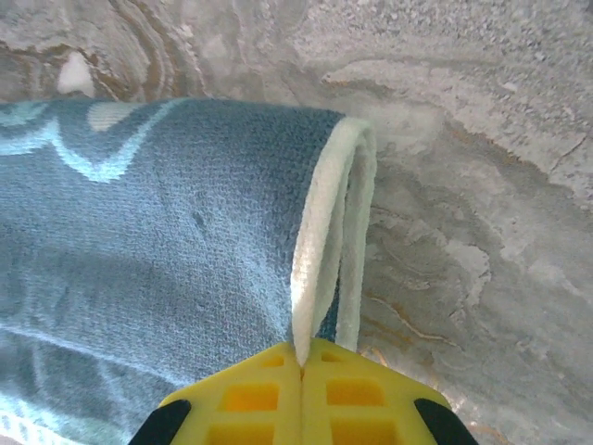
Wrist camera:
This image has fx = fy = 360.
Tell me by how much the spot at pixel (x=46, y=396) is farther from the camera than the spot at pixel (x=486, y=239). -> 5.7 cm.
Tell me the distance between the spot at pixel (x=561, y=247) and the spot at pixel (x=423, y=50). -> 6.5 cm.
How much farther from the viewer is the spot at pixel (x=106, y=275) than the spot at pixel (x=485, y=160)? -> 3.1 cm.
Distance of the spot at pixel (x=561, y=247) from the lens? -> 9.3 cm.
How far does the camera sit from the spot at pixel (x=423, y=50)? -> 10.1 cm.
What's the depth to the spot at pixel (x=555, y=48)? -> 9.0 cm.
